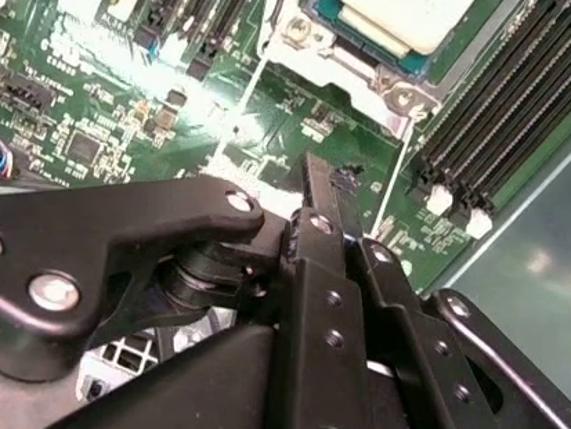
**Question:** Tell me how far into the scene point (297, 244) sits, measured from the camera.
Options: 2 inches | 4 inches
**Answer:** 4 inches

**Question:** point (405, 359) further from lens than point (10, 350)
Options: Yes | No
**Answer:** Yes

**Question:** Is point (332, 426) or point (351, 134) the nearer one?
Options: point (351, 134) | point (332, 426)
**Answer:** point (332, 426)

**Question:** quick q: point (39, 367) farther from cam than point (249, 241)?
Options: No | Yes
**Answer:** No

